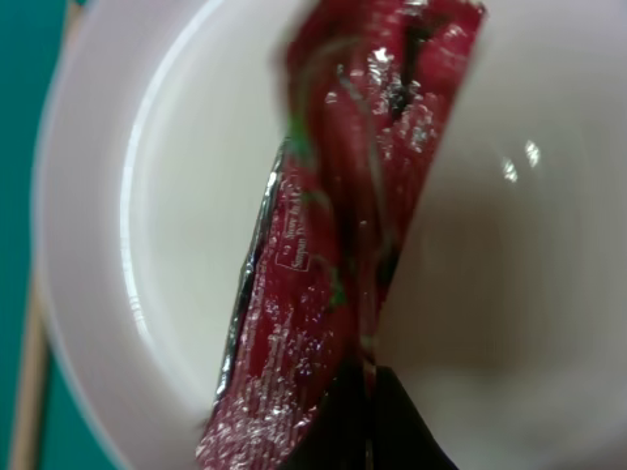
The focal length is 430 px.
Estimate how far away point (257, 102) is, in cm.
12.3
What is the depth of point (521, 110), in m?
0.11
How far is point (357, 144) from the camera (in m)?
0.11
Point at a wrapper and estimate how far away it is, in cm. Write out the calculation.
Position in the image: (378, 52)
Edges: (260, 213), (399, 253)
Apparent span = √((399 − 260)² + (253 − 213)²) = 145 px
True span ≈ 4.0 cm
Distance from the camera = focal length × true span / apparent span = 430 × 4.0 / 145 = 11.9 cm
